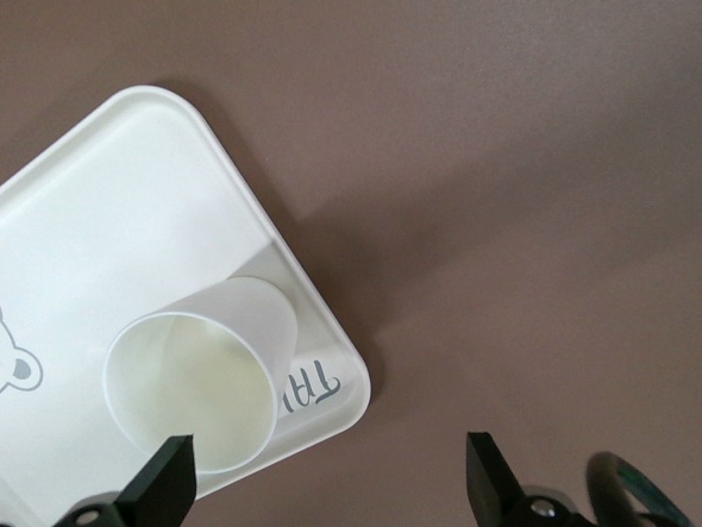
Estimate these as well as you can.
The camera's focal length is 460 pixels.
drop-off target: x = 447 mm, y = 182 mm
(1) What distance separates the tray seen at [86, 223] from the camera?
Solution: The depth of the tray seen at [86, 223] is 0.269 m.
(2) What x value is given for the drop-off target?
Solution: 447 mm
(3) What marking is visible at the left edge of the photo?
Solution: Part of a grey outline drawing of an animal
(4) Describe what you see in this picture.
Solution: A white cup sits on a white tray with rounded corners on a plain brown surface, with two black gripper fingers at the bottom edge.
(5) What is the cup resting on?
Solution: A white tray
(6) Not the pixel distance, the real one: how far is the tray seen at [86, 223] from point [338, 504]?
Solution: The direct distance between the tray seen at [86, 223] and point [338, 504] works out to 0.238 m.
